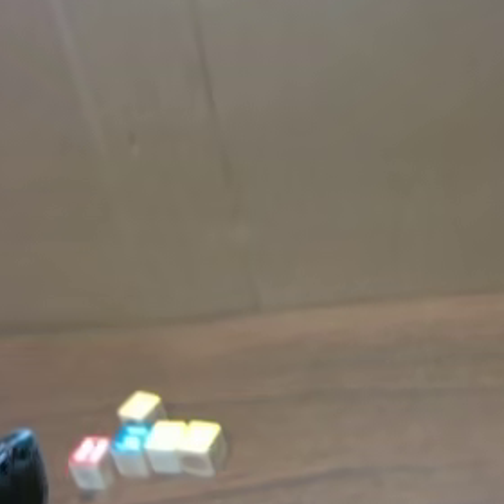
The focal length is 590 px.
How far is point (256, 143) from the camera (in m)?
0.62
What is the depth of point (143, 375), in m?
0.64
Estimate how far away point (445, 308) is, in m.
0.67
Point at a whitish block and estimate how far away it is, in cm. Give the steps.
Position in the image: (170, 431)
Edge pixels: (166, 422), (166, 472)
Apparent size = 472 - 422 = 50 px
True size: about 4.2 cm
Distance from the camera = focal length * true size / apparent size = 590 * 4.2 / 50 = 49.6 cm
